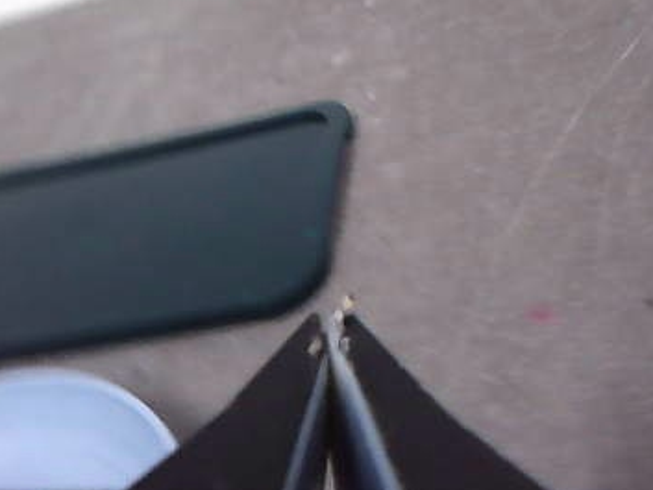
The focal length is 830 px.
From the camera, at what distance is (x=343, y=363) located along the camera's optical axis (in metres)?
0.11

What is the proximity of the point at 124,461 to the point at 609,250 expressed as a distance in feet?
0.63

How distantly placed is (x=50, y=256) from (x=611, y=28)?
1.048 ft

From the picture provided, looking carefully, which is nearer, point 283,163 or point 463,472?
point 463,472

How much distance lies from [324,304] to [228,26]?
13.79 inches

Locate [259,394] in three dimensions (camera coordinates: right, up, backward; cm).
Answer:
(-0.8, -1.8, -10.2)

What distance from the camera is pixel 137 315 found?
0.36 m

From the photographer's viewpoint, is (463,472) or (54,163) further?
(54,163)

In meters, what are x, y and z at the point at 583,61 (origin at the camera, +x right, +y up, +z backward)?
(0.134, 0.096, -0.429)

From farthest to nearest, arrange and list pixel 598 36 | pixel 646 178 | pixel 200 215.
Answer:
pixel 598 36 → pixel 200 215 → pixel 646 178

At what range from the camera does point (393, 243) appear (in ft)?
1.18

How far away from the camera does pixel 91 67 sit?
0.64 m

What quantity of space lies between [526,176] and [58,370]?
220mm

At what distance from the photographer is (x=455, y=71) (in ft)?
1.52

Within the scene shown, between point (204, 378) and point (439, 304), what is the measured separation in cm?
9.6

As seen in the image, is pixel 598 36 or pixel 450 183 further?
pixel 598 36

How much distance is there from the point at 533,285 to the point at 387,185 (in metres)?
0.10

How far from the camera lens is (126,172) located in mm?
467

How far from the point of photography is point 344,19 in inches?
22.46

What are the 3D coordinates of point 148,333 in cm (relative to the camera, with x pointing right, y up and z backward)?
(-7.5, -3.7, -35.8)

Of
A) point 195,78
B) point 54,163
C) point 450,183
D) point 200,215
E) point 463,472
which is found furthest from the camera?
point 195,78

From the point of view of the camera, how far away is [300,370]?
0.356ft

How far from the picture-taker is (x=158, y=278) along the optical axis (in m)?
0.38
